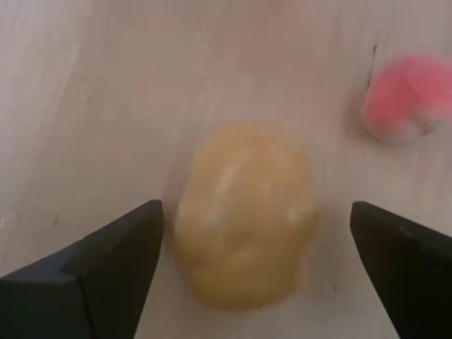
The width of the lumpy potato is 4.8 cm.
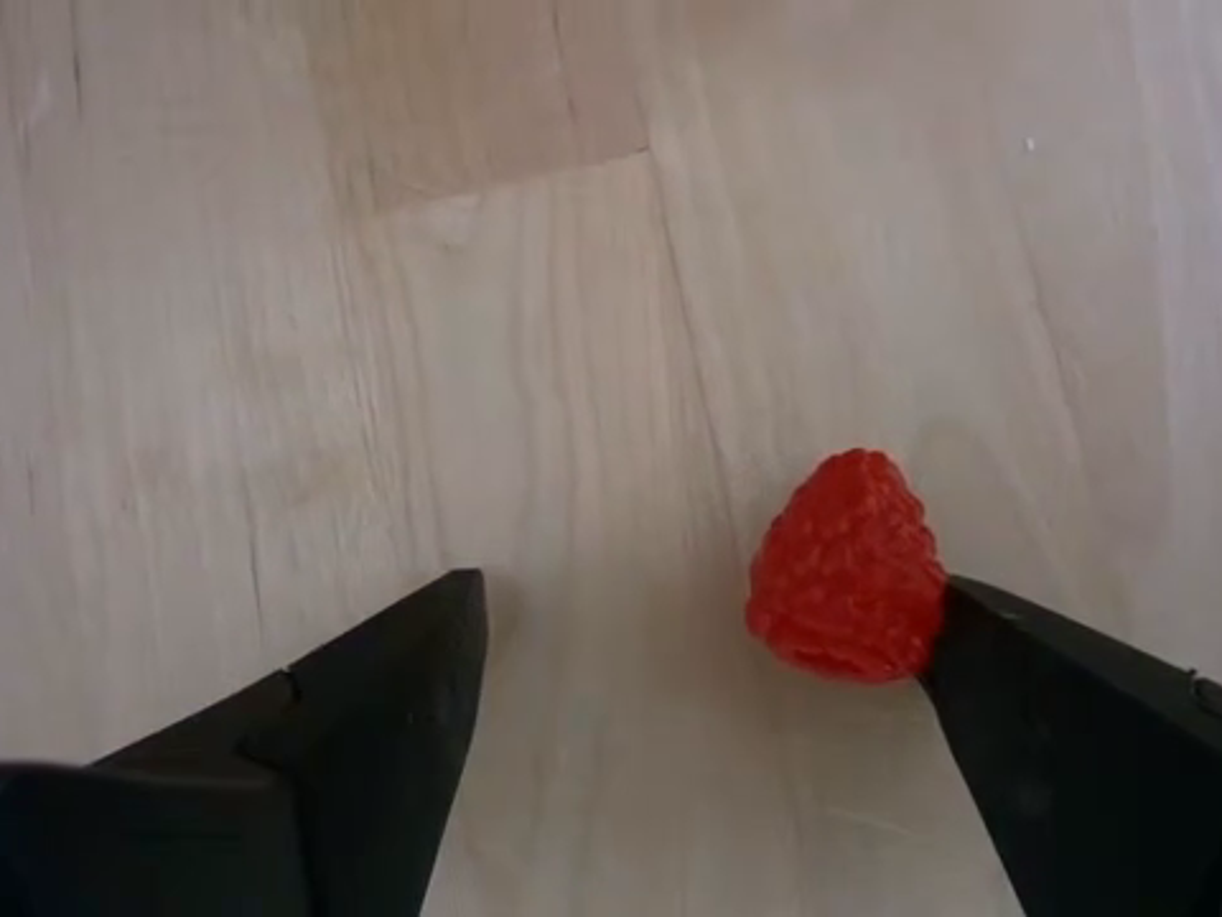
The width of the red raspberry is 2.1 cm.
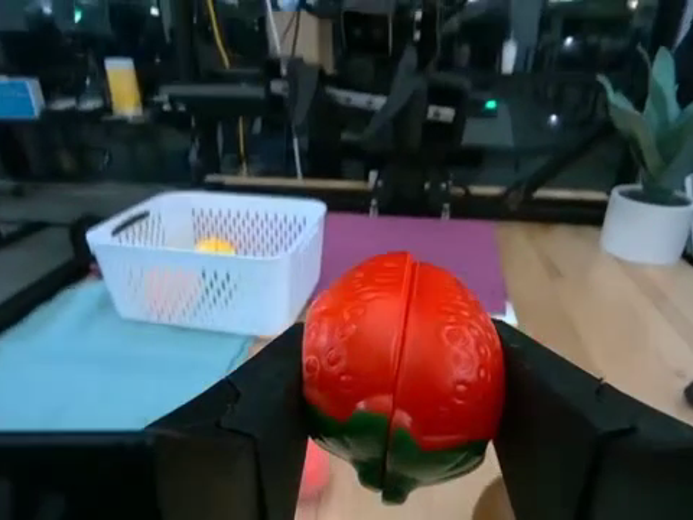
The width of the red toy fruit is 3.8 cm.
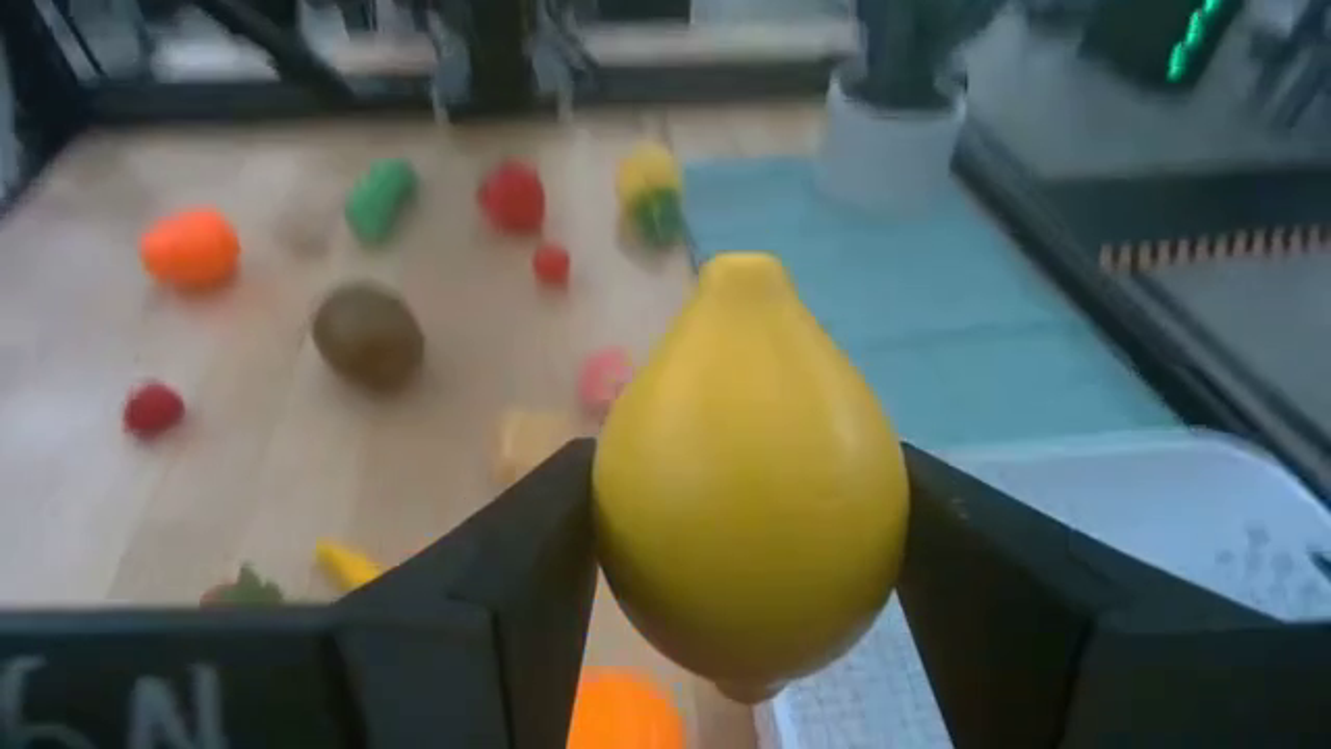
The width of the yellow lemon is 4.3 cm.
